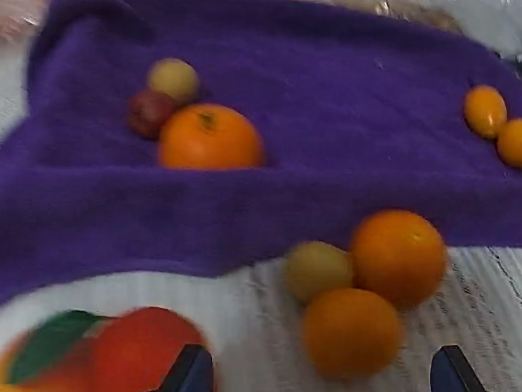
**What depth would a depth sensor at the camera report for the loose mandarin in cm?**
13.1

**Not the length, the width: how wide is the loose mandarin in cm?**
3.4

